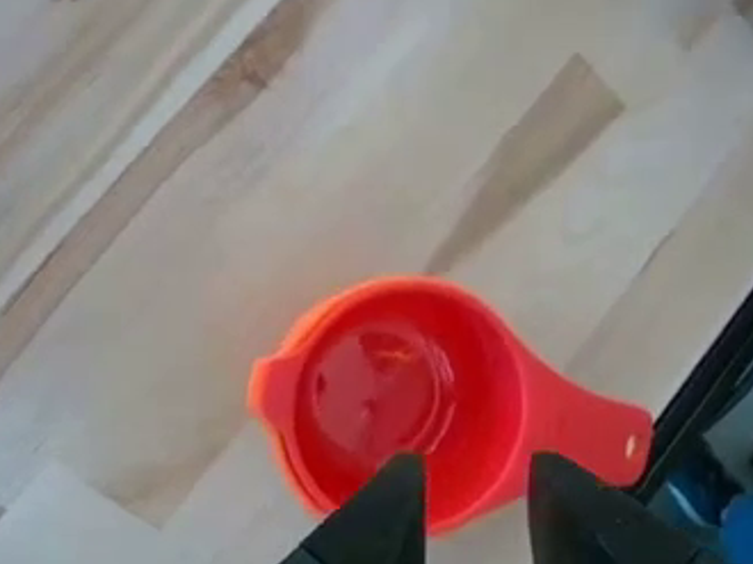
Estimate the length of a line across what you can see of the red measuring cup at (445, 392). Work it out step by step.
Actual span ≈ 7.9 cm
Edge pixels: (415, 276), (477, 515)
Apparent span = √((477 - 415)² + (515 - 276)²) = 247 px
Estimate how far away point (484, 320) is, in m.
0.237
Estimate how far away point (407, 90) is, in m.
0.278
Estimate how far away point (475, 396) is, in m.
0.264
